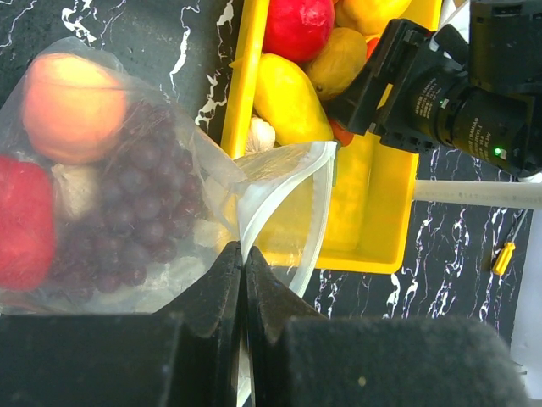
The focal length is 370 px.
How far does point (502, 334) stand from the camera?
0.728 meters

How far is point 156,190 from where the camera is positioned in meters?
0.285

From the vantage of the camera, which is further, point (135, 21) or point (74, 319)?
point (135, 21)

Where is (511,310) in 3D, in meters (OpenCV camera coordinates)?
(0.471, 0.211, 0.740)

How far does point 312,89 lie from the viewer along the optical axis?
0.371m

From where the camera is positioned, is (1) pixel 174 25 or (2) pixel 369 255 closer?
(1) pixel 174 25

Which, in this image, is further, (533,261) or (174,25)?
(533,261)

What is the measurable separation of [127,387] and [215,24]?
15.39 inches

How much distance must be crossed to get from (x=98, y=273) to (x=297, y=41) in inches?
10.63

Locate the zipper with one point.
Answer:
(267, 209)

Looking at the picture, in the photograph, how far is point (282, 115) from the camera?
0.357m

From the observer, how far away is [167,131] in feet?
0.970

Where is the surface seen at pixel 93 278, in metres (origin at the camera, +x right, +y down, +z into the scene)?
(-0.137, 0.058, 0.273)

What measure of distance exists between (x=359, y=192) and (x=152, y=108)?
0.948 feet

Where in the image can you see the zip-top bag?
[201, 153]

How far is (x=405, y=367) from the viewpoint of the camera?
0.031m

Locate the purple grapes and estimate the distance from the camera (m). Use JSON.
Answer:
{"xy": [133, 212], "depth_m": 0.282}

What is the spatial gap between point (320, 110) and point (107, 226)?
23.5 centimetres

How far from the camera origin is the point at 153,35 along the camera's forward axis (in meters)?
0.332

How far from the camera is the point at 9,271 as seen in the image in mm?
249
